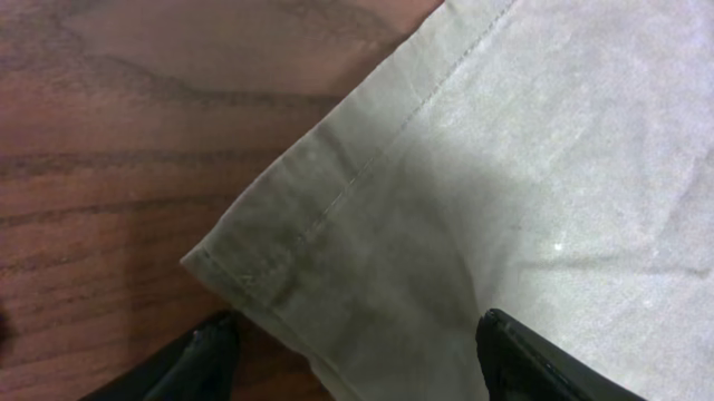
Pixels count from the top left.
From where this photo was taken, how far away is point (392, 209)?
I'd estimate 109 millimeters.
Estimate, in the real 3D scene, the distance from point (123, 134) to point (392, 209).
It's about 83 millimeters.
quick q: point (474, 65) under 300 millimeters from the cam? (Y/N)
Y.
